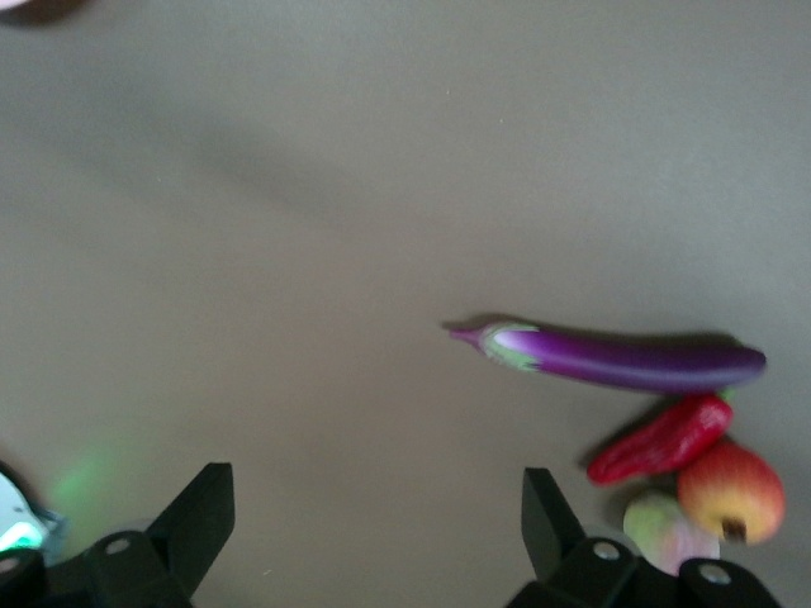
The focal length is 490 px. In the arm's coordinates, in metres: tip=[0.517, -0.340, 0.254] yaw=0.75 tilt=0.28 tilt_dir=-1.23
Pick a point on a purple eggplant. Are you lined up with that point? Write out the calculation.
Purple eggplant: at (626, 364)
Going straight down, the gripper lands at: (431, 277)
Offset right in the image ≈ 0.154 m
Offset up in the image ≈ -0.059 m
Image right, in the arm's axes = (cos(yaw), sin(yaw)) = (cos(0.75), sin(0.75)) = (0.732, 0.682)
Image up, in the arm's axes = (-sin(yaw), cos(yaw)) = (-0.682, 0.732)
Move = offset right * image right + offset up * image up = 0.154 * (0.732, 0.682) + (-0.059) * (-0.682, 0.732) = (0.153, 0.062) m
Goal = tip + move = (0.517, -0.340) + (0.153, 0.062) = (0.670, -0.278) m
Length of the move = sqrt(0.153^2 + 0.062^2) = 0.165 m
Lined up (within 0.02 m)? 0.165 >= 0.02, so no
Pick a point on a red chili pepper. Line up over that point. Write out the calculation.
Red chili pepper: at (677, 437)
Going straight down, the gripper lands at: (431, 277)
Offset right in the image ≈ 0.206 m
Offset up in the image ≈ -0.129 m
Image right, in the arm's axes = (cos(yaw), sin(yaw)) = (cos(0.75), sin(0.75)) = (0.732, 0.682)
Image up, in the arm's axes = (-sin(yaw), cos(yaw)) = (-0.682, 0.732)
Move = offset right * image right + offset up * image up = 0.206 * (0.732, 0.682) + (-0.129) * (-0.682, 0.732) = (0.239, 0.046) m
Goal = tip + move = (0.517, -0.340) + (0.239, 0.046) = (0.756, -0.294) m
Length of the move = sqrt(0.239^2 + 0.046^2) = 0.243 m
Lined up before the move (within 0.02 m)? 0.243 >= 0.02, so no
